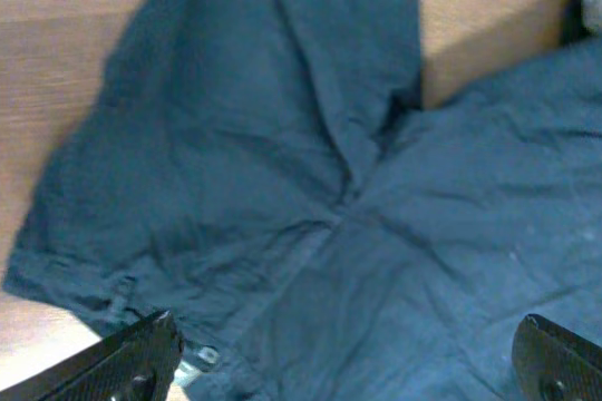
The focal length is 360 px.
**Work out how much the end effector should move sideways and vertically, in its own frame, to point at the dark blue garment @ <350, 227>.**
The alignment correction needed for the dark blue garment @ <350, 227> in the tool frame is 0.003 meters right and 0.093 meters down.

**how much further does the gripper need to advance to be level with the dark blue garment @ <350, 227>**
Measured along the approach axis, the fingertips are short of the dark blue garment @ <350, 227> by 0.224 meters.

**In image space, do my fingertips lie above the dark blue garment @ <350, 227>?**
No.

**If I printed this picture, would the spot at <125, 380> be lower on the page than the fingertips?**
Yes.

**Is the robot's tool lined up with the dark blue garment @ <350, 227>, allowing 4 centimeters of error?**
No

